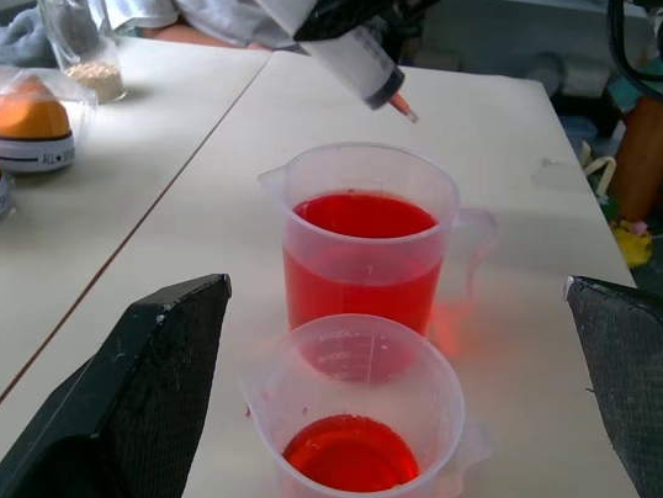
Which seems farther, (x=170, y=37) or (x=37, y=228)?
(x=170, y=37)

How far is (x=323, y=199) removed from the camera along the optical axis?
26.7cm

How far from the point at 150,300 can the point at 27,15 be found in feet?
2.206

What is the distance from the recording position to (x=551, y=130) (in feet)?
1.783

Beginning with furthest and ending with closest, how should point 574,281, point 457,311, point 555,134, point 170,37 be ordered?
1. point 170,37
2. point 555,134
3. point 457,311
4. point 574,281

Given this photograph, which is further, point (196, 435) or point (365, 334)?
point (365, 334)

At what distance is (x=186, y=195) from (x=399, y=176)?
0.695 ft

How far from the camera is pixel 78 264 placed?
33.5 cm

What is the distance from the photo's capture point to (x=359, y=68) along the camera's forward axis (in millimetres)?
290

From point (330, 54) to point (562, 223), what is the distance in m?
0.247

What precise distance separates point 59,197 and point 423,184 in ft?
0.974

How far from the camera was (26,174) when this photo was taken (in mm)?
414

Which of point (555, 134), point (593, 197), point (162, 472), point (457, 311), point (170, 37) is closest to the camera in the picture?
point (162, 472)

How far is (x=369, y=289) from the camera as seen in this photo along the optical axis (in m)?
0.223

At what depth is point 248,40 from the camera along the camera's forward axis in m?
0.969

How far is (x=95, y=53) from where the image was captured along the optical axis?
510 millimetres

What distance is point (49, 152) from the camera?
39.4 centimetres

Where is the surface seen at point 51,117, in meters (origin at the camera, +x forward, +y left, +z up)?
(0.390, 0.221, 0.104)

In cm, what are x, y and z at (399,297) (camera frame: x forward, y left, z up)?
(23.4, -3.4, -2.4)

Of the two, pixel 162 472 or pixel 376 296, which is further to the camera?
pixel 376 296

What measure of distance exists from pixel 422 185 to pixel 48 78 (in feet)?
1.062

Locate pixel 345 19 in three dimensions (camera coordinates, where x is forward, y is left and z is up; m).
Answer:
(0.258, -0.008, 0.122)

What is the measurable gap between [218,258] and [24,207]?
0.537 feet
